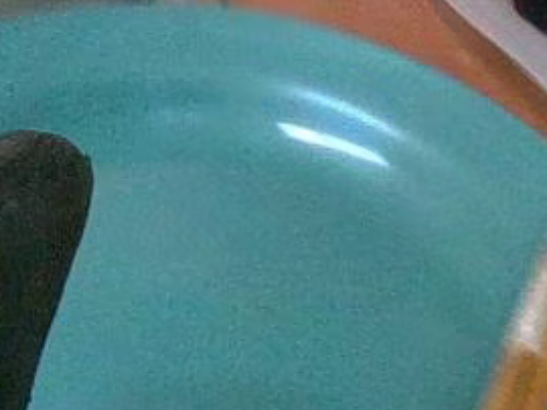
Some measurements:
What is the distance between the camera and the point at x=365, y=191 (centimetres)? Just the number.
26.2
Which of the point at x=479, y=15 and the point at x=290, y=364 is at the greater distance from the camera?
point at x=479, y=15
Any idea how far the point at x=489, y=325 is from the point at x=333, y=244 (centimetres)? Just the number.
5.0
At what distance from the camera does the point at x=211, y=197 appear (centimetres)? Just the number.
25.2
How far off is the point at x=201, y=226 from whoever took this picture (centimetres)? Just the number.
24.4
